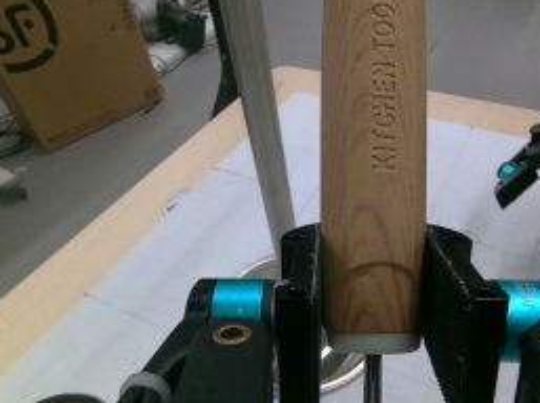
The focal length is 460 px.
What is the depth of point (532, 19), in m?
2.368
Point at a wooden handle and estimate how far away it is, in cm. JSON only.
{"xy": [372, 38], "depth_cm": 8.6}
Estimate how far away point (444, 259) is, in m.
0.081
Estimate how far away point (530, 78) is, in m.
1.929
